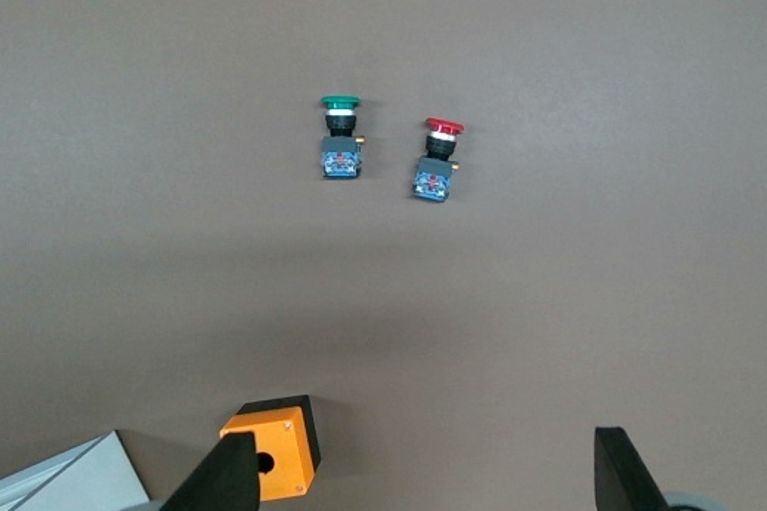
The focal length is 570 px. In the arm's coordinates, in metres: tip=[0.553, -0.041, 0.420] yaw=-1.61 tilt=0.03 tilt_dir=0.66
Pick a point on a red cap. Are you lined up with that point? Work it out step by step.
Red cap: at (442, 126)
Spot straight below the gripper: (457, 248)
Gap right in the image ≈ -0.012 m
Gap up in the image ≈ 0.123 m
Image right, in the arm's axes = (cos(yaw), sin(yaw)) = (cos(-1.61), sin(-1.61)) = (-0.039, -0.999)
Image up, in the arm's axes = (-sin(yaw), cos(yaw)) = (0.999, -0.039)
Move = gap right × image right + gap up × image up = -0.012 × (-0.039, -0.999) + 0.123 × (0.999, -0.039) = (0.123, 0.007) m
New position = tip + move = (0.553, -0.041) + (0.123, 0.007) = (0.676, -0.034) m
Length of the move = √(0.123² + 0.007²) = 0.123 m
Lined up (within 0.02 m)? 0.123 ≥ 0.02, so no
